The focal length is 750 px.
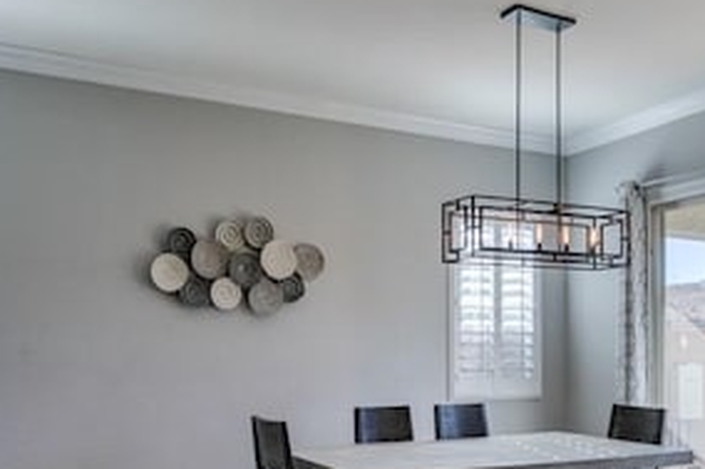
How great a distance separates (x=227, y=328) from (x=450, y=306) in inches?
70.4

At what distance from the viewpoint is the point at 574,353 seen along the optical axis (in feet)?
19.9

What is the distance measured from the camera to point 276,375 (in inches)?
193

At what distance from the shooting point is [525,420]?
232 inches

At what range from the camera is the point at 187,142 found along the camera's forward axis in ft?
15.8

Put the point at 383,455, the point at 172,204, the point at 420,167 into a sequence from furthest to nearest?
the point at 420,167 > the point at 172,204 > the point at 383,455

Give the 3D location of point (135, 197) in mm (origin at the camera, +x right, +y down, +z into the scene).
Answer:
(-1348, -217, 4579)

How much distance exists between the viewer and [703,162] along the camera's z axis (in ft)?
17.3

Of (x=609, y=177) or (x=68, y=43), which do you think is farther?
(x=609, y=177)

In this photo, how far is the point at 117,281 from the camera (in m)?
4.45

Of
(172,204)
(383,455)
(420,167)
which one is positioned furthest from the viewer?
(420,167)

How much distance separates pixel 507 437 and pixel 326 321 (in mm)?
1454

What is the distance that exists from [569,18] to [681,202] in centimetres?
200

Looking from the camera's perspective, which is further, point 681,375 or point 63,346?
point 681,375

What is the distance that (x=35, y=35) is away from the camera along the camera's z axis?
4129 millimetres

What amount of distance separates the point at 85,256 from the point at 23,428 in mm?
1064

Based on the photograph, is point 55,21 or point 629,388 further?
point 629,388

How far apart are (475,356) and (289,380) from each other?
1.57 metres

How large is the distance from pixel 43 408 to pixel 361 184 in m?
2.63

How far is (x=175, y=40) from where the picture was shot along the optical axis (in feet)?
13.9

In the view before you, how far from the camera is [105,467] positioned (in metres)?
4.24

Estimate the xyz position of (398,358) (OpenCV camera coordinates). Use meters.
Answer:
(0.32, 0.92, 5.39)

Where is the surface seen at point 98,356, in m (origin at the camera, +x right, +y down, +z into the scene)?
(-1.54, 0.74, 4.33)
